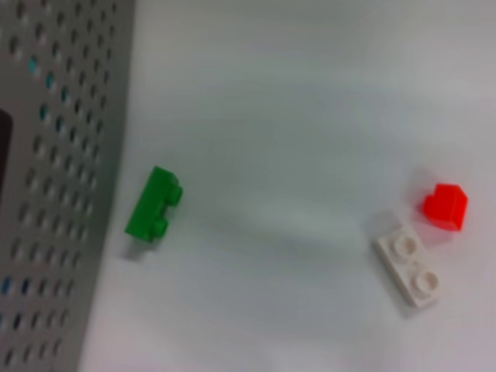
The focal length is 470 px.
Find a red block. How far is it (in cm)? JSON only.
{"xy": [445, 207], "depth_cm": 19.7}
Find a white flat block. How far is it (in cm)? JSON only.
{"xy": [409, 266], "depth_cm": 19.7}
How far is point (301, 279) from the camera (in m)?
0.208
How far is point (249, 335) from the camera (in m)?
0.204
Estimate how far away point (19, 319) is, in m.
0.142
